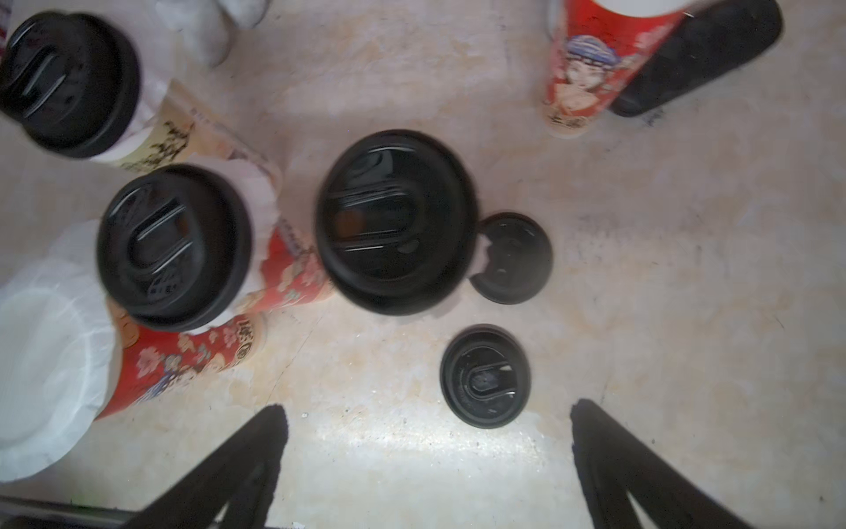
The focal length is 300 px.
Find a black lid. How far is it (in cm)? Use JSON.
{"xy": [174, 239], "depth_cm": 16.1}
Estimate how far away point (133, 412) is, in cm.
35.1
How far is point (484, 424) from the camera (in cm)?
28.5
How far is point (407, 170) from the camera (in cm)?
14.3
